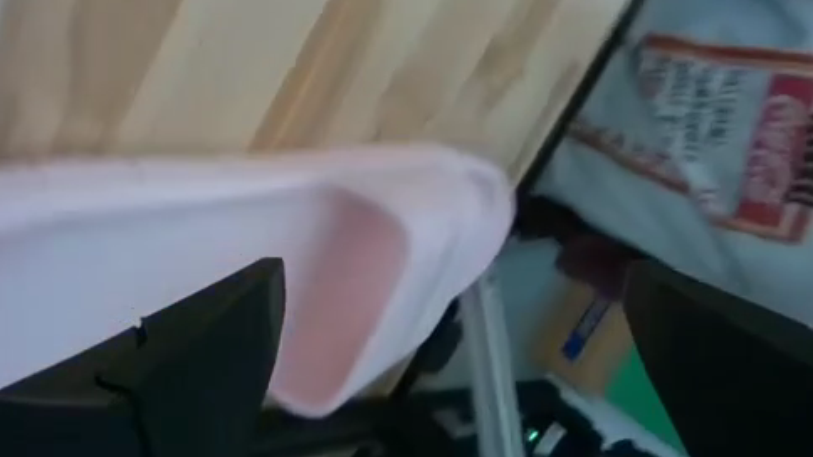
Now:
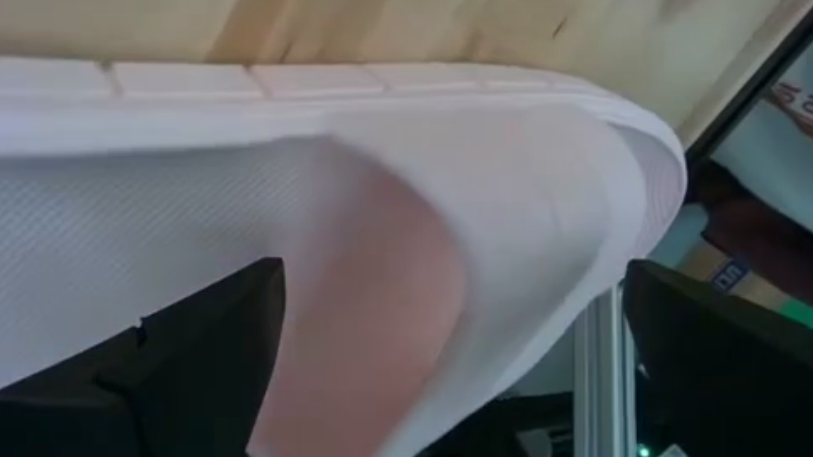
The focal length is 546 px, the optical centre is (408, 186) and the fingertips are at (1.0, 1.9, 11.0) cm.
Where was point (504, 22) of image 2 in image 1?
[395, 121]
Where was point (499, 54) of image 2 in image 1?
[394, 138]
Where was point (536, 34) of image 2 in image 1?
[413, 126]
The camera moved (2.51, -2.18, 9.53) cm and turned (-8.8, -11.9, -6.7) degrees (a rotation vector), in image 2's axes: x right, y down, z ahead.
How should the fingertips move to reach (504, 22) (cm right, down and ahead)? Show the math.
Match in image 1: (395, 121)
Lens distortion: small
Corrected for the turn = (395, 121) rotated by (8.8, 11.9, 6.7) degrees = (524, 37)
Parallax in x = 524 - 504 = 20 px
Pixels from centre = 524 - 408 = 116 px
Depth = (focal length * move right - pixels from centre * move ahead) / parallax = (546 * 2.51 - 116 * 9.53) / 20 = (1370.46 - 1105.48) / 20 = 264.98 / 20 = 13.2 cm
Right of the camera = (x - centre x) * depth / focal length = (504 - 408) * 13.2 / 546 = 2.3 cm
Down from the camera = (y - centre y) * depth / focal length = (22 - 186) * 13.2 / 546 = -4.0 cm
From the fingertips = (right, down, depth) - fingertips = (2.3, -4.0, 13.2) - (1.0, 1.9, 11.0) = (1.3, -5.9, 2.2) cm
Between the fingers? no
